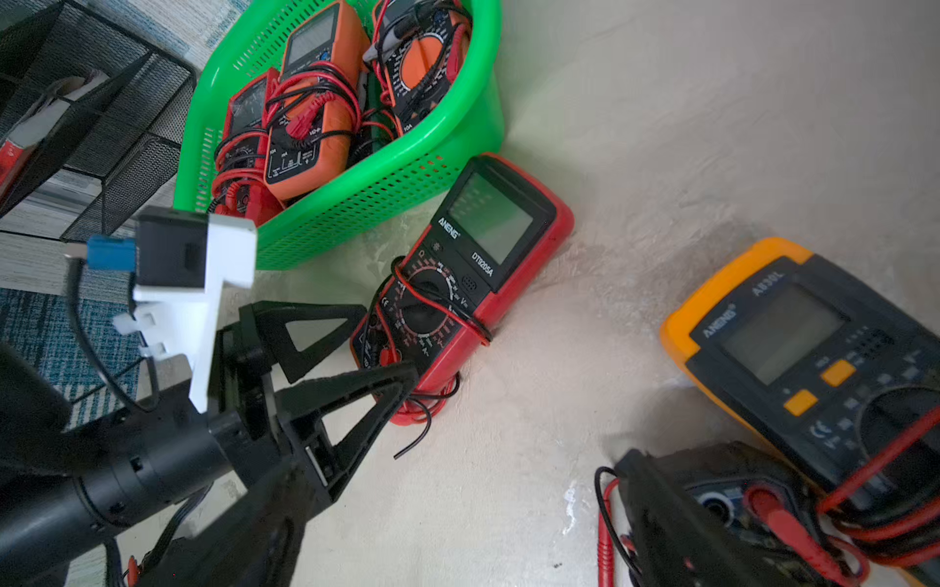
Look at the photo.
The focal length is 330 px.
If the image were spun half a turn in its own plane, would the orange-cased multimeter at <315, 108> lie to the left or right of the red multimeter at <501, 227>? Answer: right
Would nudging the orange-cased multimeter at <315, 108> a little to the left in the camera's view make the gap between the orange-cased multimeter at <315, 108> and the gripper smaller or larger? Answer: larger
